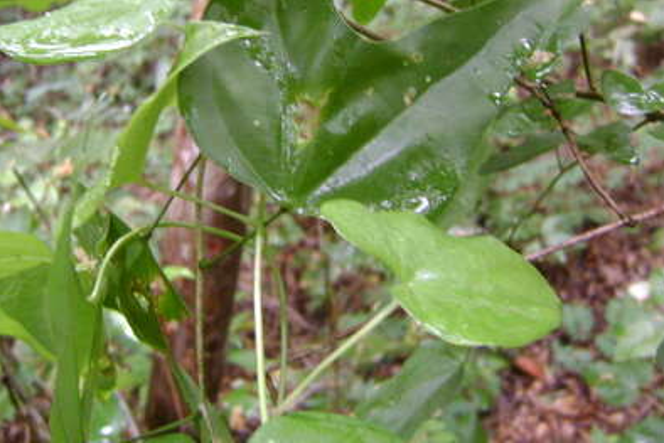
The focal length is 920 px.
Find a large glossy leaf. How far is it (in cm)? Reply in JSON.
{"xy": [351, 85], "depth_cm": 35.6}
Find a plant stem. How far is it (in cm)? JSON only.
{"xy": [199, 282], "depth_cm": 37.9}
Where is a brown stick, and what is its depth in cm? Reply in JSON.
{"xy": [605, 229], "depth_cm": 41.9}
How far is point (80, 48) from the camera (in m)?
0.31
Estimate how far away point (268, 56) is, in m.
0.35
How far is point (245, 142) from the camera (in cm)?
35.3
